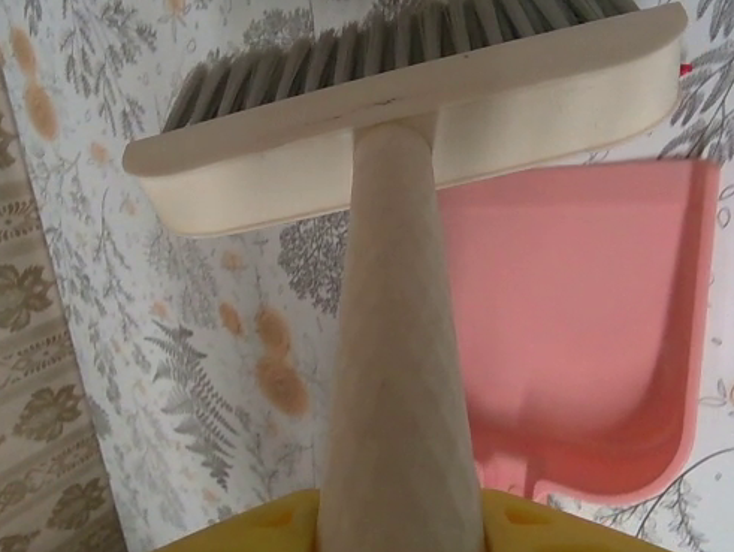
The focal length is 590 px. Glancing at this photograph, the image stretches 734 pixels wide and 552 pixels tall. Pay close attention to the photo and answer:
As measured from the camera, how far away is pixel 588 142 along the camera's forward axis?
0.482ft

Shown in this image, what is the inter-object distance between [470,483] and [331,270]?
0.795ft

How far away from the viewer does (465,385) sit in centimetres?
28.7

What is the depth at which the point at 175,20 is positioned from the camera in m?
0.32

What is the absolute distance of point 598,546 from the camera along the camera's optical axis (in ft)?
0.23

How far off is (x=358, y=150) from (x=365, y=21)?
130mm

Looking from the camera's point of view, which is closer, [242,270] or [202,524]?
[242,270]

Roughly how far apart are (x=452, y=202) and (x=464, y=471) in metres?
0.19

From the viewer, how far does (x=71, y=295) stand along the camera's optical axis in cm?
52.2

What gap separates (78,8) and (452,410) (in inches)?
14.91

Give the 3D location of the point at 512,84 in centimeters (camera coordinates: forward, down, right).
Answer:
(14.0, -4.6, 3.5)

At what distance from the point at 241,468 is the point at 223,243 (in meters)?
0.20

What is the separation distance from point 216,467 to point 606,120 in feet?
1.43

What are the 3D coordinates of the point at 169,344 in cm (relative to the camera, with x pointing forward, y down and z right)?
(45.2, 5.3, -15.1)

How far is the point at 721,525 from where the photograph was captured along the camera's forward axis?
0.772 feet

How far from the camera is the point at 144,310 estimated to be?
1.493ft

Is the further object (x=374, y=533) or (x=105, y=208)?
(x=105, y=208)

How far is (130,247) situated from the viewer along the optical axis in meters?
0.43

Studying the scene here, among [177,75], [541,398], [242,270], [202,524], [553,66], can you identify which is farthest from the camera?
[202,524]

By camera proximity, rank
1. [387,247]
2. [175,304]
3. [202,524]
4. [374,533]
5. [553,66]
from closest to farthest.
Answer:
[374,533] → [387,247] → [553,66] → [175,304] → [202,524]

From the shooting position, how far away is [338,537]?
7.3 centimetres

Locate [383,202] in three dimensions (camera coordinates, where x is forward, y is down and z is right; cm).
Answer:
(12.1, -1.5, 0.3)

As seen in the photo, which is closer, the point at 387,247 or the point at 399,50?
the point at 387,247
